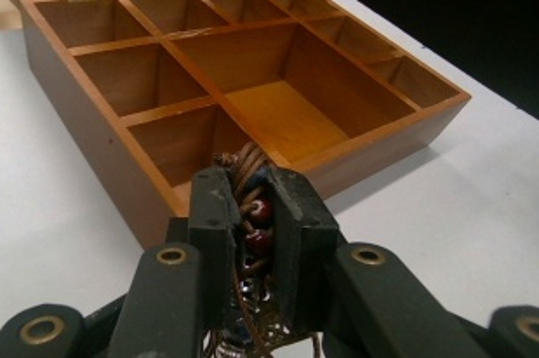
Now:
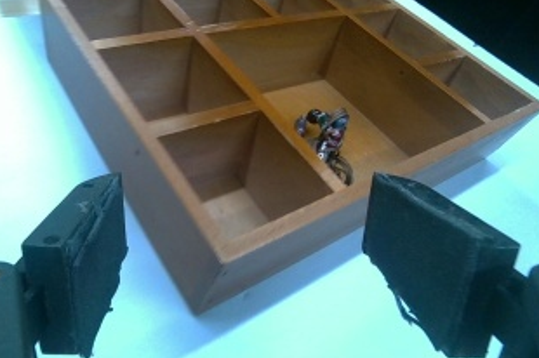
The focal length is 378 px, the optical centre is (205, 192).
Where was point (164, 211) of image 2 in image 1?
[135, 190]
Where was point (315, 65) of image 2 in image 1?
[274, 67]
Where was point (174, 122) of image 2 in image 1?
[142, 115]
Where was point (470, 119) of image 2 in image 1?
[404, 108]
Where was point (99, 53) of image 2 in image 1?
[76, 58]
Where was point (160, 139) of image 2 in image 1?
[129, 129]
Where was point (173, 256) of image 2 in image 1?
[145, 230]
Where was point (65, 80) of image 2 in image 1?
[46, 85]
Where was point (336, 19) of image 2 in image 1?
[289, 26]
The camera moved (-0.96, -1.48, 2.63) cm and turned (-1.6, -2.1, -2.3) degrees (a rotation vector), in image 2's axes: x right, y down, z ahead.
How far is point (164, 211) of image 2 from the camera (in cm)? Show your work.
Match in image 1: (135, 190)
Lens distortion: small
With the camera's turn undone = (135, 190) rotated by (1.6, 2.1, 2.3) degrees = (150, 177)
Shift in y = 177 - 211 = -34 px
Pixels from centre = 177 - 192 = -15 px
Depth = (focal length · move down - pixels from centre · move ahead) / shift = (378 · (-1.48) - (-15) · 2.63) / (-34) = (-559.44 - (-39.45)) / (-34) = -519.99 / (-34) = 15.3 cm
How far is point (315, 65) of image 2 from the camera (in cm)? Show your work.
Match in image 1: (274, 67)
Lens distortion: small
With the camera's turn undone = (274, 67) rotated by (1.6, 2.1, 2.3) degrees = (294, 57)
Shift in x = 294 - 315 = -21 px
Pixels from centre = 294 - 205 = 89 px
Depth = (focal length · move right - pixels from centre · move ahead) / shift = (378 · (-0.96) - 89 · 2.63) / (-21) = (-362.88 - 234.07) / (-21) = -596.95 / (-21) = 28.4 cm
